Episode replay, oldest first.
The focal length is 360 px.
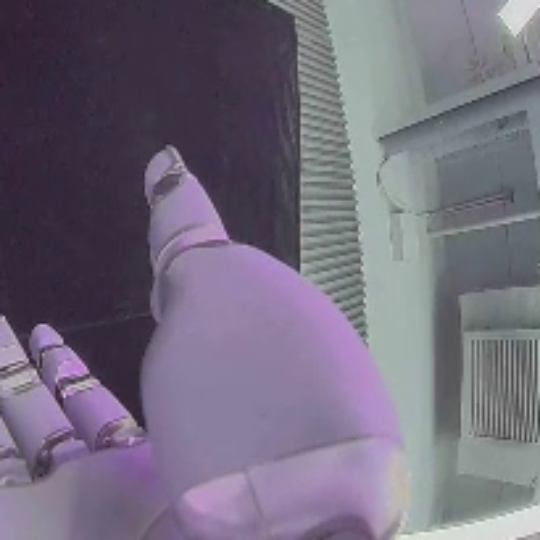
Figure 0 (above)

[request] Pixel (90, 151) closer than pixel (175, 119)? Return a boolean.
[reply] true
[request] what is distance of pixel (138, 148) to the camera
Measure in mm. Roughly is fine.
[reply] 821 mm
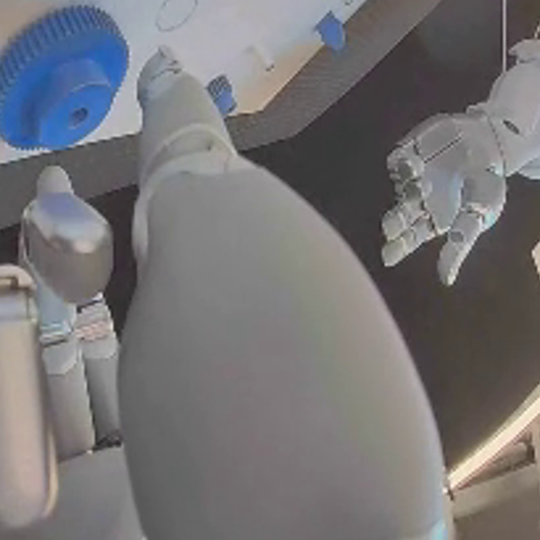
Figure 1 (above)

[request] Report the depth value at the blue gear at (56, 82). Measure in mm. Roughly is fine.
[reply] 99 mm
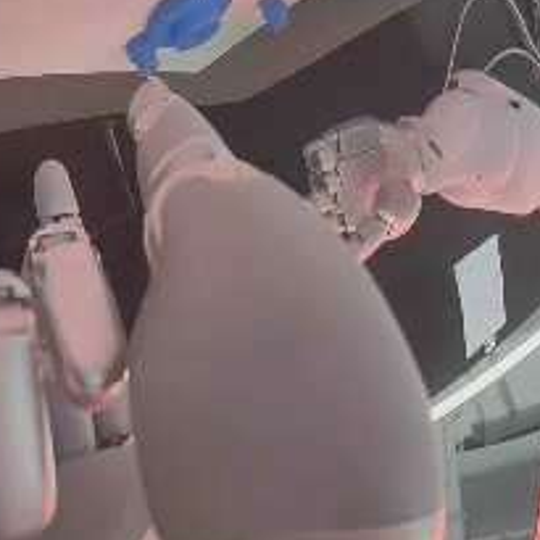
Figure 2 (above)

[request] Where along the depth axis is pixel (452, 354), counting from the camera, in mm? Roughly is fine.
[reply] 1276 mm
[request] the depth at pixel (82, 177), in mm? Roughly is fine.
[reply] 782 mm
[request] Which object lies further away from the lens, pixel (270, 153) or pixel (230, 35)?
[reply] pixel (270, 153)
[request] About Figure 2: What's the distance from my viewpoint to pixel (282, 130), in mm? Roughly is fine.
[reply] 998 mm
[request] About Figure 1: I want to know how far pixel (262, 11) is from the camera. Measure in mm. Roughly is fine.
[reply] 204 mm
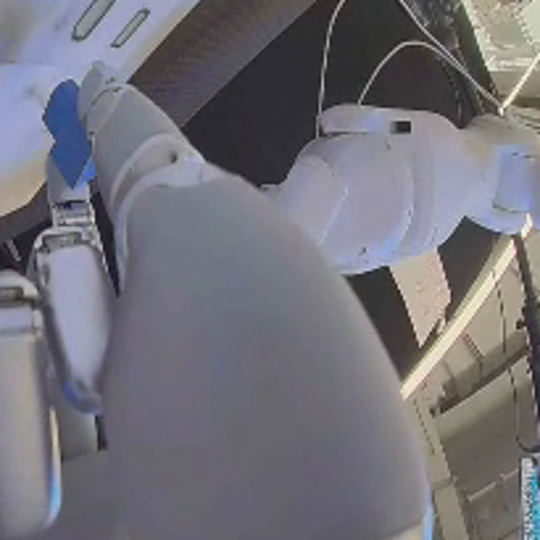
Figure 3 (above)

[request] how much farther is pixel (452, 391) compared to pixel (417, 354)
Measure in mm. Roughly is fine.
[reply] 1877 mm
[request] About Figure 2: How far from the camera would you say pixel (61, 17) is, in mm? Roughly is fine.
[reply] 141 mm
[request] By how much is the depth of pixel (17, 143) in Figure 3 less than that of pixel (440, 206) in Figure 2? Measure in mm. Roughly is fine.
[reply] 975 mm
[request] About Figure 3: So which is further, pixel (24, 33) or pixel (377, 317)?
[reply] pixel (377, 317)
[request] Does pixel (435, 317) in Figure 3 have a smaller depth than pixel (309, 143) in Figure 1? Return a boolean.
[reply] false
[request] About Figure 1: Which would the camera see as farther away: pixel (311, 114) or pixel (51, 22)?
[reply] pixel (311, 114)
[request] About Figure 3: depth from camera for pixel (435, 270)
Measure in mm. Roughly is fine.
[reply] 1272 mm
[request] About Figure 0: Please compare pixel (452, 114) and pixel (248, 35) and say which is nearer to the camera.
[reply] pixel (248, 35)
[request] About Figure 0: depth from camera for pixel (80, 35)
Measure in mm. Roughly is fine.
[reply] 688 mm
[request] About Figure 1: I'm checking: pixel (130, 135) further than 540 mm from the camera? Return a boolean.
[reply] false
